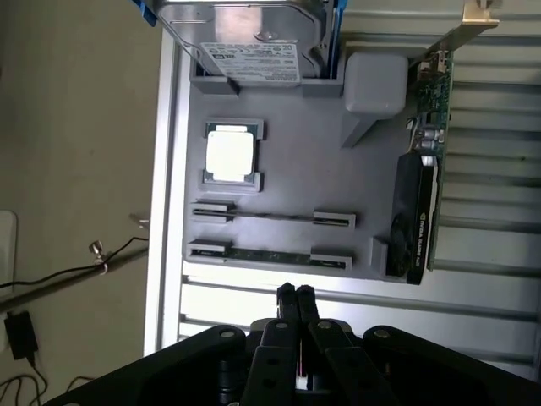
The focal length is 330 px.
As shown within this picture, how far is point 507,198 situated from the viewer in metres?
0.286

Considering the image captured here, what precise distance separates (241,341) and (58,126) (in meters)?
1.441

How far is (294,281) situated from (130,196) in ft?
3.458

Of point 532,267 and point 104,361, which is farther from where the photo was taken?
point 104,361

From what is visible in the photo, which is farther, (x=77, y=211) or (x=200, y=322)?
(x=77, y=211)

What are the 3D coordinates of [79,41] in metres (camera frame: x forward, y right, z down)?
(1.230, -0.711, -0.617)

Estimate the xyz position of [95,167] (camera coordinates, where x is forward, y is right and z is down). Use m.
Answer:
(1.231, -0.648, -0.145)

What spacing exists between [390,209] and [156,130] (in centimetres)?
23.1

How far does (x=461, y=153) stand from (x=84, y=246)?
1.309m

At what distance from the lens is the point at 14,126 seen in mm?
1283

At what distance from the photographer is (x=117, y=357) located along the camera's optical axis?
1244 mm

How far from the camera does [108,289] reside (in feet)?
4.061

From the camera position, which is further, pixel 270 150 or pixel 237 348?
pixel 270 150

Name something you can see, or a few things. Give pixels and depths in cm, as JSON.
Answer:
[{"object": "graphics card", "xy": [418, 220], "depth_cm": 22.2}, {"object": "beige floor", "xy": [77, 127], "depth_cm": 123.9}, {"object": "square silver chip", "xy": [230, 152], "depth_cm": 29.6}, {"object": "grey tray", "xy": [296, 173], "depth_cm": 30.2}, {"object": "ram", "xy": [269, 255], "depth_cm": 29.8}, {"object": "drive", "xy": [254, 51], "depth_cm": 21.8}]

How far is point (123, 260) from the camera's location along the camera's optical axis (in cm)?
57.4

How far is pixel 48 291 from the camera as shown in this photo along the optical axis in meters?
0.409

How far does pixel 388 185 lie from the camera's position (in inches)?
11.45

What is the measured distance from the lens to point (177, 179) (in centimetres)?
32.5
